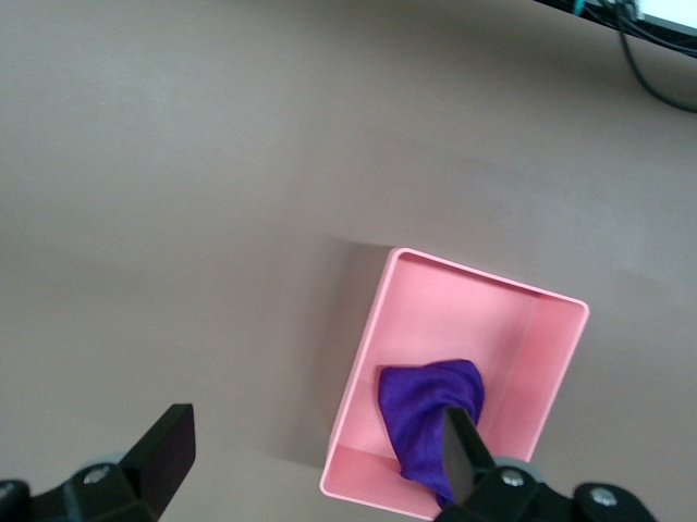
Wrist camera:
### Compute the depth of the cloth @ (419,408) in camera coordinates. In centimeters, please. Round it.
59 centimeters

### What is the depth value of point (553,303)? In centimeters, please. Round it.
56 centimeters

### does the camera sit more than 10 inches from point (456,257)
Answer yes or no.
yes

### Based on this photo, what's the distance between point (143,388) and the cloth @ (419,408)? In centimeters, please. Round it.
39 centimeters

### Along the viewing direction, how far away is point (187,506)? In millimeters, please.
623 millimeters

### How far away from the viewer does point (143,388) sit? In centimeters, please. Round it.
59 centimeters

